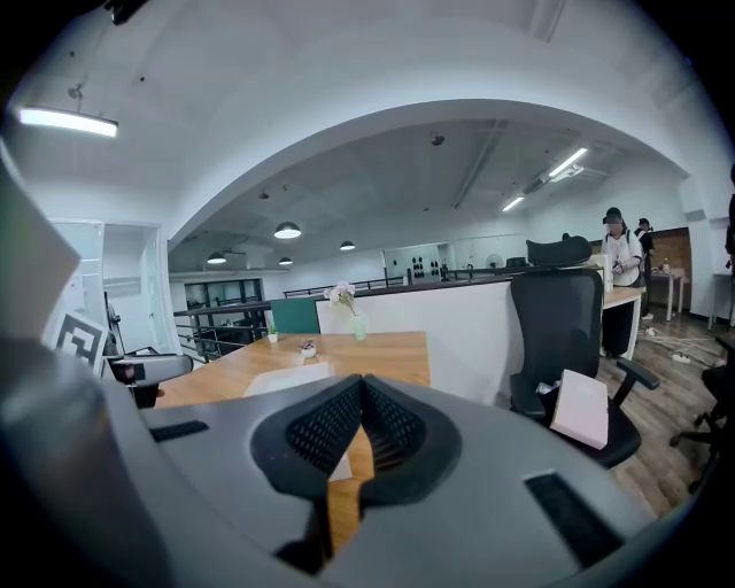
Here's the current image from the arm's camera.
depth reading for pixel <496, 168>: 3.0m
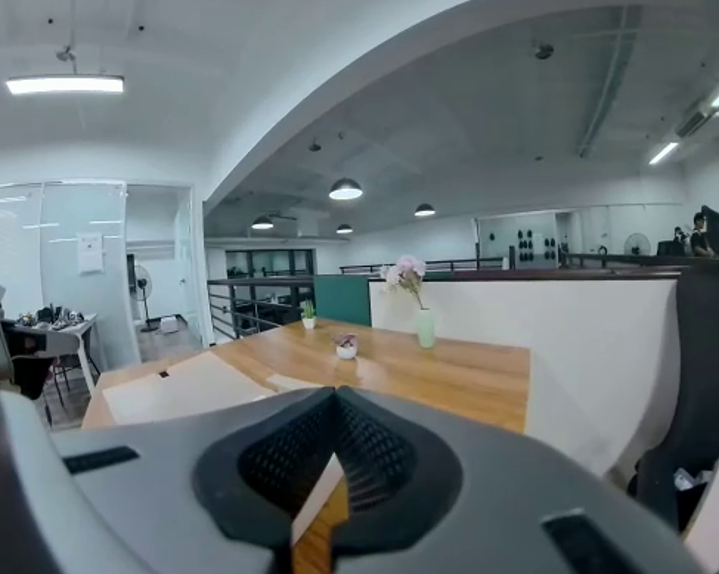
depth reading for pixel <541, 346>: 0.6m
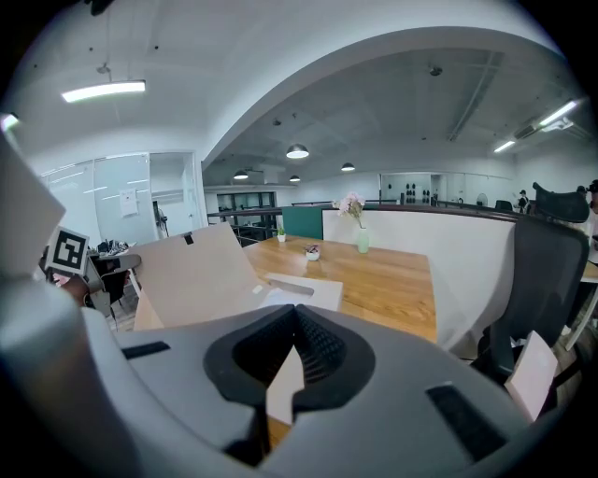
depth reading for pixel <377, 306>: 0.3m
